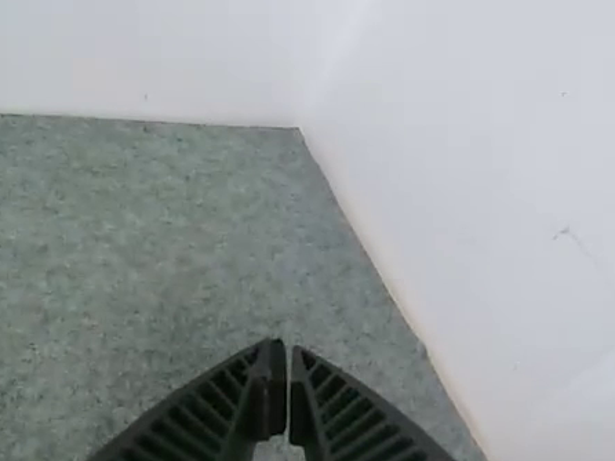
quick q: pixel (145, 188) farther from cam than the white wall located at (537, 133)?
yes
